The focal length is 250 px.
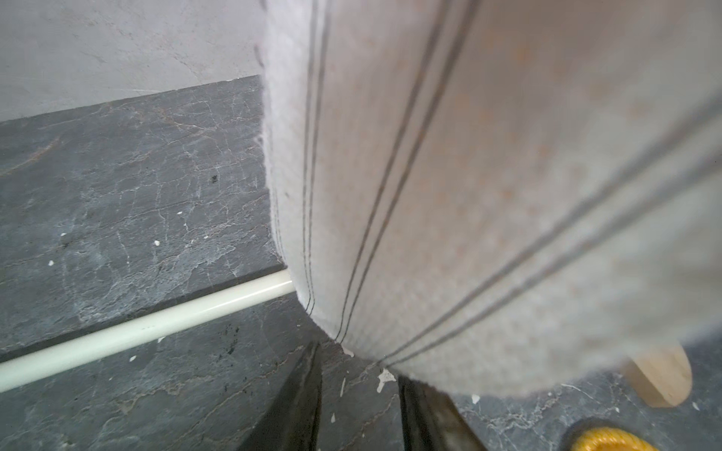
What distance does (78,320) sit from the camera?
0.514ft

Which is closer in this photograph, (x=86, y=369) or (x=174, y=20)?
(x=86, y=369)

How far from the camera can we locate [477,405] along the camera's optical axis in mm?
124

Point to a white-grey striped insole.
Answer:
(469,195)

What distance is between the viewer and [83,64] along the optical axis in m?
0.293

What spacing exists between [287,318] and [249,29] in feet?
1.102

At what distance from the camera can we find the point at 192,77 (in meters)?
0.332

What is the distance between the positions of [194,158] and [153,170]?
0.036 meters

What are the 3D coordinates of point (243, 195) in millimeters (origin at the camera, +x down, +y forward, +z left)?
(-16, 211, 97)

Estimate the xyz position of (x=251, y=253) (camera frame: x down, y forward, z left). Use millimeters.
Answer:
(25, 179, 77)

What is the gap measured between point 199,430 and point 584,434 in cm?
18.2

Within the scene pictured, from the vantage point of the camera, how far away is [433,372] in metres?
0.065

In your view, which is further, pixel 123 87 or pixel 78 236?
pixel 123 87

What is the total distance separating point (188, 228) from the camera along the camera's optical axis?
0.636 ft

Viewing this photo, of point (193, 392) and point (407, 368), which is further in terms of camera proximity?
point (193, 392)

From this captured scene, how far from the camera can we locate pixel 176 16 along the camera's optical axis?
28.9cm

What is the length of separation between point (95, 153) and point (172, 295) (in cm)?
19.7

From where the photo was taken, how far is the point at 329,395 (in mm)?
129
